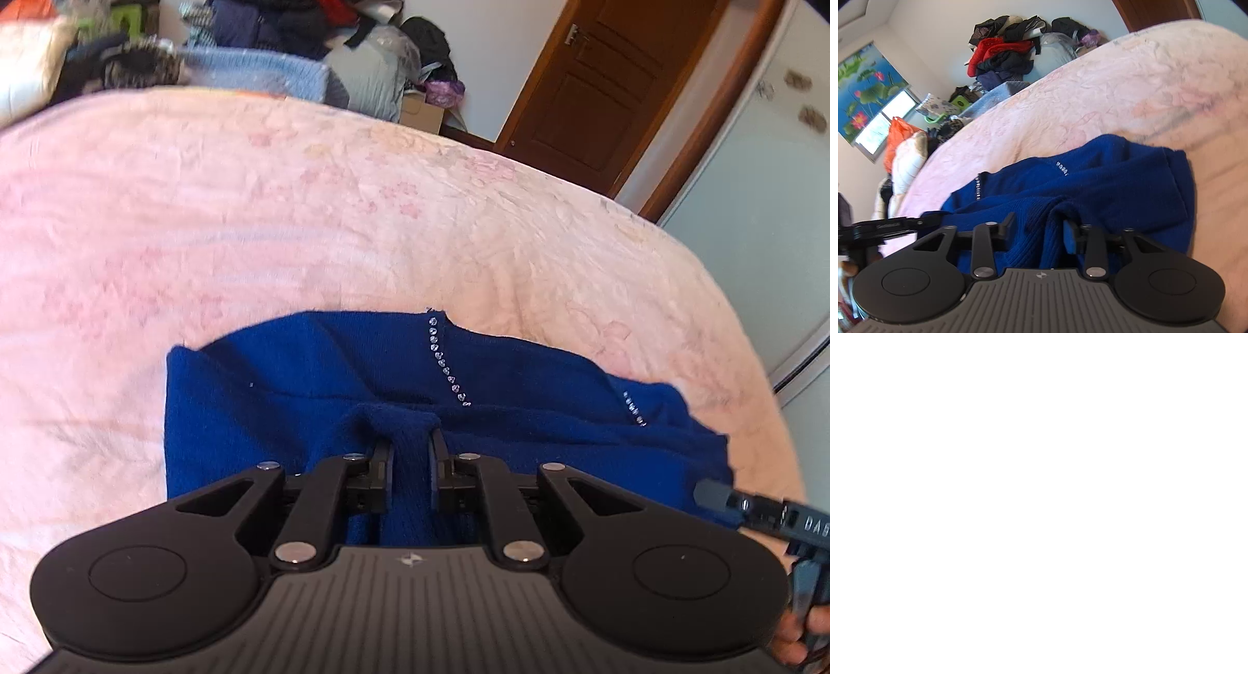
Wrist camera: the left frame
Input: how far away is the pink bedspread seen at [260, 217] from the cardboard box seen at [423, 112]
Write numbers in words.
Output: one hundred sixty-eight centimetres
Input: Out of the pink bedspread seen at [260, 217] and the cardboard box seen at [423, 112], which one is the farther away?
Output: the cardboard box
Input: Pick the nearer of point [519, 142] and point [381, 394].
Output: point [381, 394]
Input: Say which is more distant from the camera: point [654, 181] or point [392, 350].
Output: point [654, 181]
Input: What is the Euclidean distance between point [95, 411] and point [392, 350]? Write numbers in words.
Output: eighteen centimetres
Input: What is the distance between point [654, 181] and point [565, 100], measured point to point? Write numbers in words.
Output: seventy-three centimetres
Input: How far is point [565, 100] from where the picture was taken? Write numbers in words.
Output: one hundred seventy-six centimetres
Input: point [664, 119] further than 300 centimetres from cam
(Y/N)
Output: N
